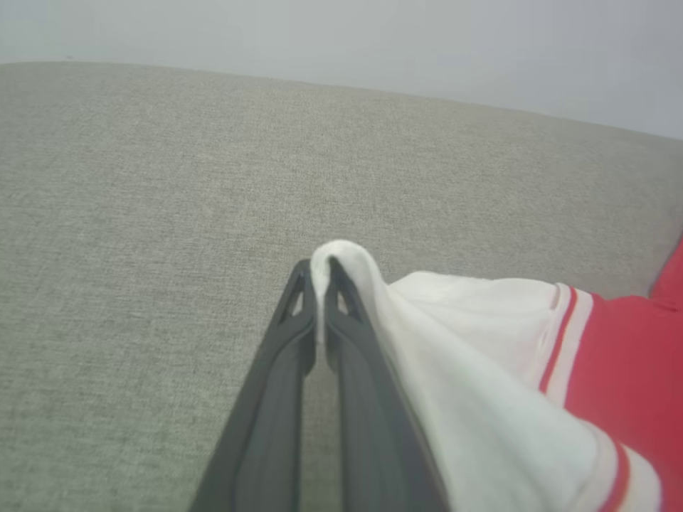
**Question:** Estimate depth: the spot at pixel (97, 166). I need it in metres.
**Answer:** 0.21 metres.

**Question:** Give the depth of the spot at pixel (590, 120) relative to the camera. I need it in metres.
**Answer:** 0.61 metres.

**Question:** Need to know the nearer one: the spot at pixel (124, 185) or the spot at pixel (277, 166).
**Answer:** The spot at pixel (124, 185).

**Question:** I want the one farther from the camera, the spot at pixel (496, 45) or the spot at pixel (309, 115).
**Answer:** The spot at pixel (496, 45).

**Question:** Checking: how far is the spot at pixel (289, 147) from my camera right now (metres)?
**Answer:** 0.25 metres.

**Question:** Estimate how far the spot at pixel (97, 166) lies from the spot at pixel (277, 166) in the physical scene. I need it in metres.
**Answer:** 0.11 metres.

